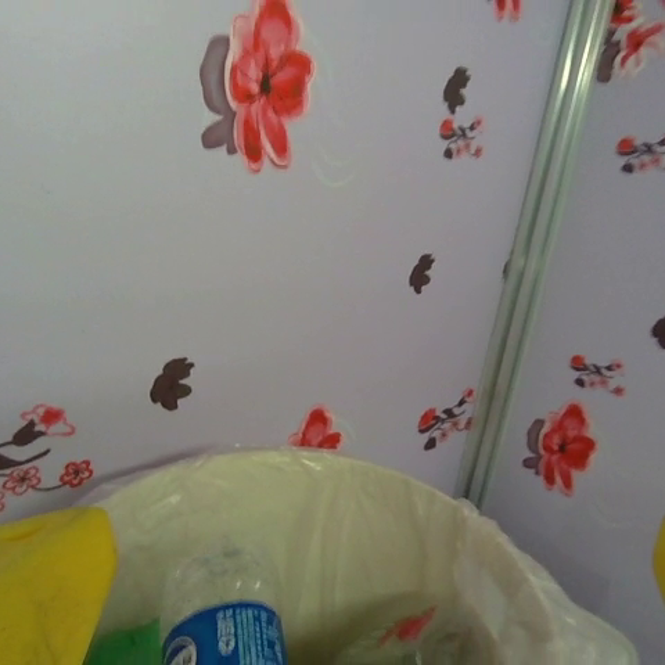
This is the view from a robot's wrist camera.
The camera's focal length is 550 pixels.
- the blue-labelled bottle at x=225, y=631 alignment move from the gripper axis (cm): left 7.1 / down 16.4
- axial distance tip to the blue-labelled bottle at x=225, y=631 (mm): 77
